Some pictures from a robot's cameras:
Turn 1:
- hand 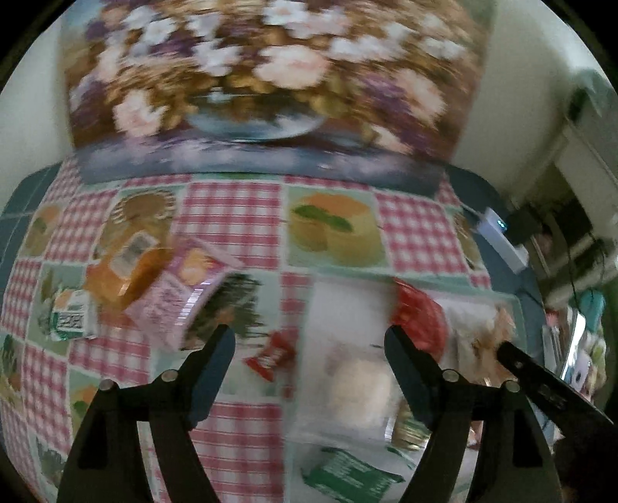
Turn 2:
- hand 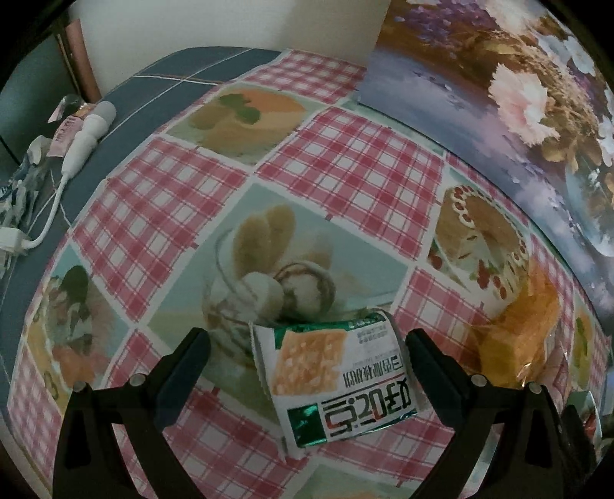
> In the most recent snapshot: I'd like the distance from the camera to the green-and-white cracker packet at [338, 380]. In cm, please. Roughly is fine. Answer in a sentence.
The green-and-white cracker packet at [338, 380] is at a depth of 9 cm.
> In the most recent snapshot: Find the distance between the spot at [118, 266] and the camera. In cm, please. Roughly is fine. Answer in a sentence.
The spot at [118, 266] has a depth from the camera of 12 cm.
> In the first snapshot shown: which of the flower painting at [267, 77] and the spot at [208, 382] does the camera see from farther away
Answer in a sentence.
Checking the flower painting at [267, 77] against the spot at [208, 382], the farther from the camera turns out to be the flower painting at [267, 77].
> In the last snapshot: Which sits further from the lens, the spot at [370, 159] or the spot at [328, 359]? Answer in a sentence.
Of the spot at [328, 359] and the spot at [370, 159], the one farther from the camera is the spot at [370, 159].
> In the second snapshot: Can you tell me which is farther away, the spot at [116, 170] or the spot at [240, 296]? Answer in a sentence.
Between the spot at [116, 170] and the spot at [240, 296], the more distant from the lens is the spot at [116, 170].
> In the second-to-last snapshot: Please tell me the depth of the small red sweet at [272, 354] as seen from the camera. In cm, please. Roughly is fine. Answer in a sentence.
The distance between the lens and the small red sweet at [272, 354] is 18 cm.
